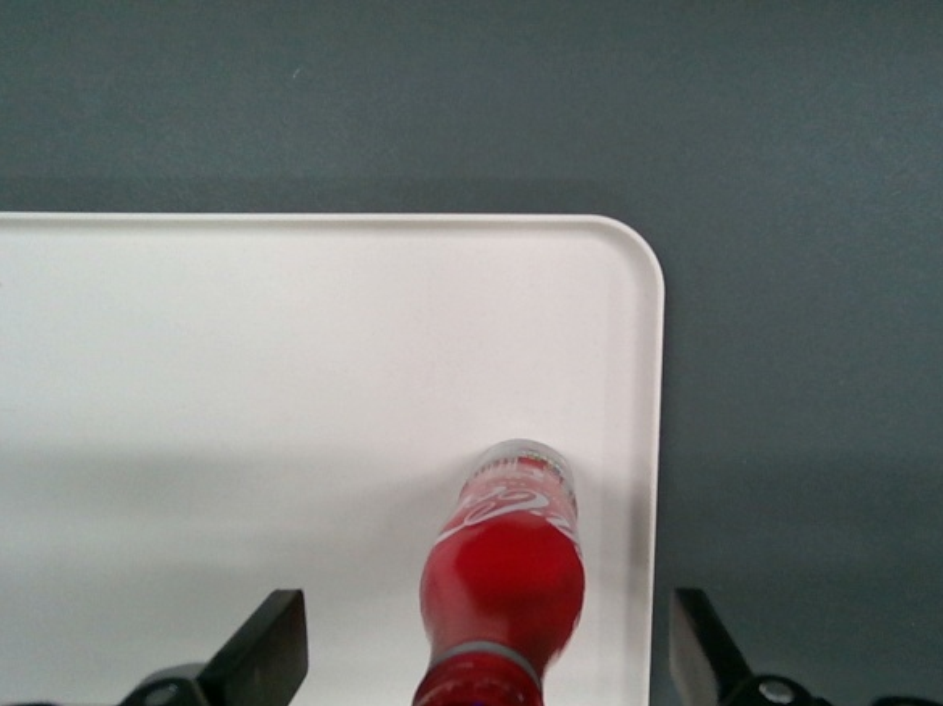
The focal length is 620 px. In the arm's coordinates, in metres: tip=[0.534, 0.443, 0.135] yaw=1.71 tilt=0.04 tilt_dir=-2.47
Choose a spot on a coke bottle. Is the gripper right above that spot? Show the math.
Coke bottle: at (502, 622)
Where the gripper would land: (489, 568)
Gap right in the picture ≈ 0.005 m
Gap up in the picture ≈ -0.009 m
Picture right, in the arm's axes = (cos(yaw), sin(yaw)) = (cos(1.71), sin(1.71)) = (-0.139, 0.990)
Picture up, in the arm's axes = (-sin(yaw), cos(yaw)) = (-0.990, -0.139)
Move = gap right × picture right + gap up × picture up = 0.005 × (-0.139, 0.990) + (-0.009) × (-0.990, -0.139) = (0.008, 0.006) m
Goal = tip + move = (0.534, 0.443) + (0.008, 0.006) = (0.542, 0.449) m
Length of the move = √(0.008² + 0.006²) = 0.010 m
Lined up (within 0.02 m)? 0.010 < 0.02, so yes
